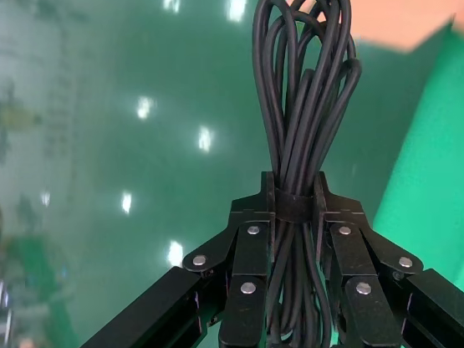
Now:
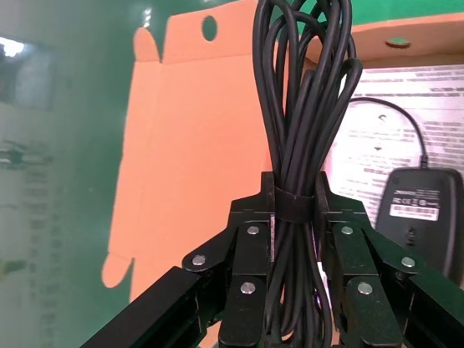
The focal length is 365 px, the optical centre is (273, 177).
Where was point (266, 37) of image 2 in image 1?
moved
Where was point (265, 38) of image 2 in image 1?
moved
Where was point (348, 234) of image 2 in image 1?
on the gripper
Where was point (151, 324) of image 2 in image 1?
on the gripper
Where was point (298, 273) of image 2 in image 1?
moved
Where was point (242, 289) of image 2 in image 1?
on the gripper
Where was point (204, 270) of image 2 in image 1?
on the gripper
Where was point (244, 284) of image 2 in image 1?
on the gripper
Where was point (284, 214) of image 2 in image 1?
moved
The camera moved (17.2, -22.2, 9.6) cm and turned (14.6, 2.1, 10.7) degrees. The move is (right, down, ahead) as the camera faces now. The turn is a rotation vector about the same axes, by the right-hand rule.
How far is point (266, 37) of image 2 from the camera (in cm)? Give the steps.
In image 1: it moved, so can't triangulate
Depth ~ 14.8 cm
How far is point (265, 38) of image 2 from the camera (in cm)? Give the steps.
In image 1: it moved, so can't triangulate
Depth ~ 14.8 cm
